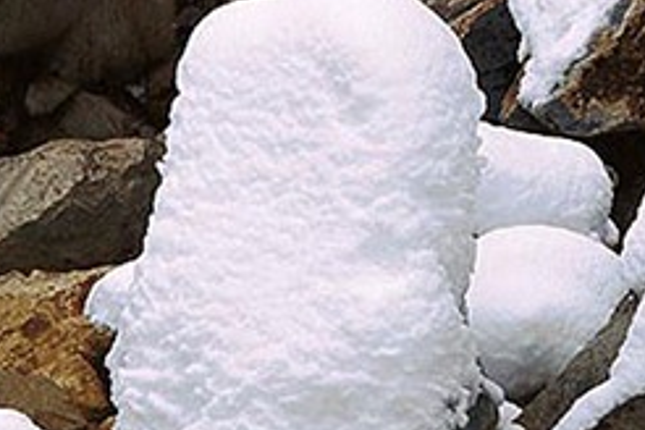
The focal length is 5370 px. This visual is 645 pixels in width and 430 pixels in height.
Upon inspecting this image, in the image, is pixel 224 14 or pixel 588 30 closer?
pixel 224 14

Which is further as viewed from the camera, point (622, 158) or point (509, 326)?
point (622, 158)

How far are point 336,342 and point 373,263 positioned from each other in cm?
25

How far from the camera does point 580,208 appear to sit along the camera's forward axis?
46.4 ft

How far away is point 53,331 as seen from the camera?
14.4 metres

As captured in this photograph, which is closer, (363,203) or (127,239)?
(363,203)

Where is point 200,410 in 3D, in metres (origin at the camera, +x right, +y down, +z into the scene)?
(-0.24, 0.38, 10.53)

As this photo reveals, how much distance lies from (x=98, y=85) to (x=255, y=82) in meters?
7.80

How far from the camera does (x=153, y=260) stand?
11.0m

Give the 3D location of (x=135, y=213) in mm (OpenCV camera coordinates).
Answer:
(-570, -4, 16329)

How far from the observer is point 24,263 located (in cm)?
1617

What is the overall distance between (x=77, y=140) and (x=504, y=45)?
143cm

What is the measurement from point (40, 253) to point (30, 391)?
2132mm

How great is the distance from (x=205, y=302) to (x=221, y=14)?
737mm

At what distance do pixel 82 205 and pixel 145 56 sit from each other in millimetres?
2517

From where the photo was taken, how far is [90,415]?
1398cm

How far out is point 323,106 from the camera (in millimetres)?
10725

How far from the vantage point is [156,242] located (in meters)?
11.0

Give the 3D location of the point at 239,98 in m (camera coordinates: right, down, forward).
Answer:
(-0.17, -0.24, 10.90)

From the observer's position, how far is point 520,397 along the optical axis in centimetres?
1184

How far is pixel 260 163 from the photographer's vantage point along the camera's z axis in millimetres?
10797
